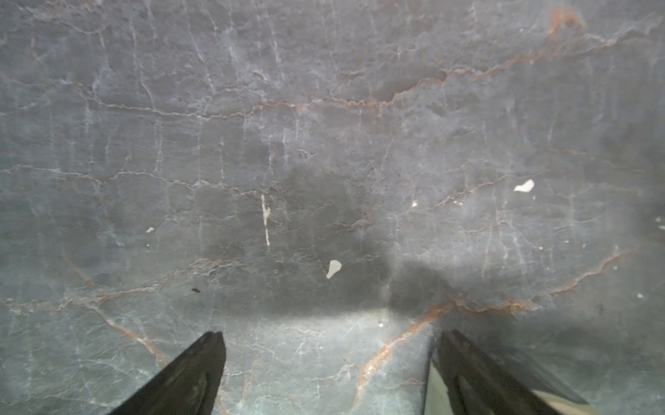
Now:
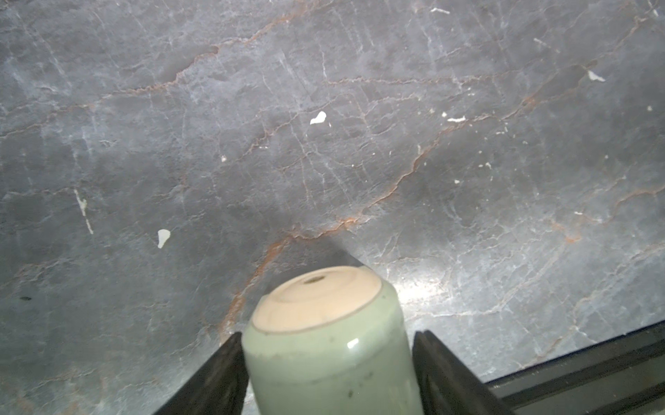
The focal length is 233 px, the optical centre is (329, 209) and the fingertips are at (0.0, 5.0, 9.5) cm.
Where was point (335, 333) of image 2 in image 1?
out of view
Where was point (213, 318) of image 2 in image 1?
[358, 359]
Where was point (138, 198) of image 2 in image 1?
[320, 221]
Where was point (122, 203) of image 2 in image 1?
[304, 222]
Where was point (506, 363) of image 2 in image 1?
out of view
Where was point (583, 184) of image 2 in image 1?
out of view
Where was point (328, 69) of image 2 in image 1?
[554, 133]
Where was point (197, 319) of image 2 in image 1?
[343, 356]
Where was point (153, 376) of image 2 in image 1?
[291, 394]
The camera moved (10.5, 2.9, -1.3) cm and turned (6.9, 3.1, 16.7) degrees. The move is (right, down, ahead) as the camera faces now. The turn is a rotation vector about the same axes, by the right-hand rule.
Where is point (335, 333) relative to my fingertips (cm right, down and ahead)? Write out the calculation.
In image 1: out of view, so can't triangulate
Depth ~ 6.3 cm
Right of the camera ~ 0.2 cm
Down from the camera ~ 3.2 cm
Offset = (right, down, depth) - fingertips = (0.2, 3.2, 6.3) - (0.0, 5.0, 9.5) = (0.2, -1.8, -3.2) cm
Would the fingertips close on that exact spot? no
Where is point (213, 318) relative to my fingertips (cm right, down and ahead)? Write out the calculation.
In image 1: (358, 359)
Lens distortion: small
Corrected for the turn = (358, 359) rotated by (-6.9, -3.1, -16.7) degrees = (397, 385)
Disparity in x = 397 - 213 = 184 px
Pixels from centre = 397 - 329 = 68 px
Depth = (focal length * move right - pixels from centre * move ahead) / disparity = (233 * 10.5 - 68 * (-1.3)) / 184 = (2446.5 - (-88.4)) / 184 = 2534.9 / 184 = 13.8 cm
Right of the camera ~ -6.9 cm
Down from the camera ~ 6.1 cm
Offset = (right, down, depth) - fingertips = (-6.9, 6.1, 13.8) - (0.0, 5.0, 9.5) = (-6.9, 1.1, 4.3) cm
Would the fingertips close on that exact spot? no
